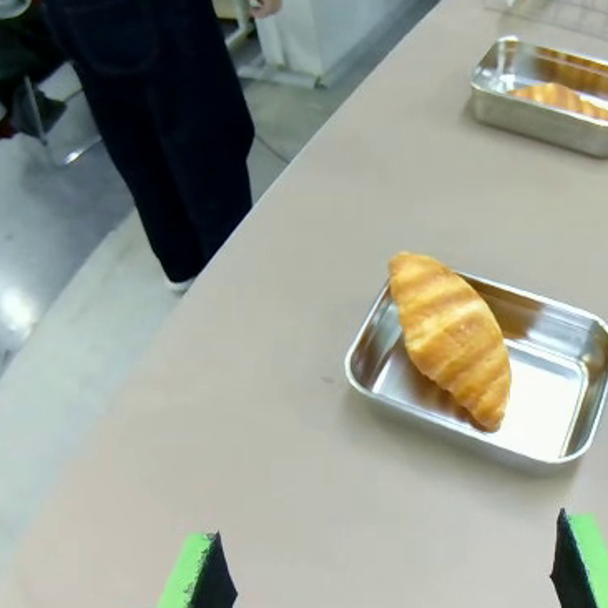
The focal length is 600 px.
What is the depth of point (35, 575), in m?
0.418
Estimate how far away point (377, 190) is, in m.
0.597
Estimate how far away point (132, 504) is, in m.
0.445
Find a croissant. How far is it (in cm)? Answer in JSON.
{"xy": [452, 334], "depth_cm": 42.3}
